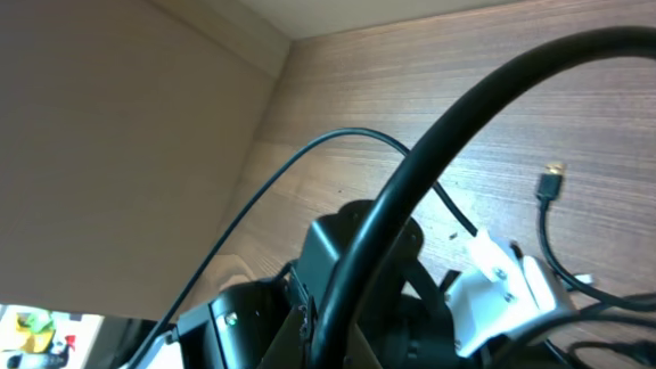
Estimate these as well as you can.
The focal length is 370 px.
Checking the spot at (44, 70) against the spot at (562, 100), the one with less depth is the spot at (562, 100).
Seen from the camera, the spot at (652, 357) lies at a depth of 32.4 centimeters.
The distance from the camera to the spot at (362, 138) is 66.9 centimeters.
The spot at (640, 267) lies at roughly 34.7 centimeters from the camera.
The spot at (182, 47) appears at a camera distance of 81.0 centimeters.
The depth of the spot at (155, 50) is 77.8 centimeters.
